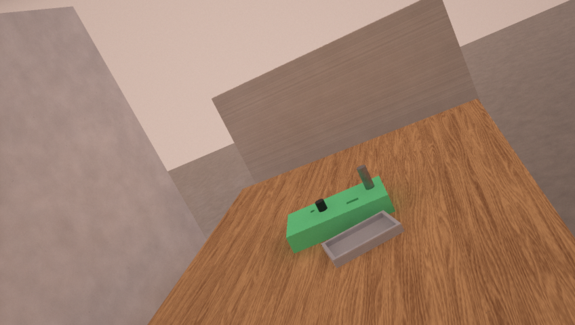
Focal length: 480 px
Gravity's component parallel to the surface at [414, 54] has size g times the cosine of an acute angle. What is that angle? 0 degrees
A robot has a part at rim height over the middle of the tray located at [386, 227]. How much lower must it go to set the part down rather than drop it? 0.8 centimetres
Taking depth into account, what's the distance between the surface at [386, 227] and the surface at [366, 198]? 7.4 centimetres
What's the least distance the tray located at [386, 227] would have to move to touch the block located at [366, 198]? 0.7 centimetres
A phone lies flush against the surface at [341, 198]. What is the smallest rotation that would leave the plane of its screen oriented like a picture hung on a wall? 90 degrees
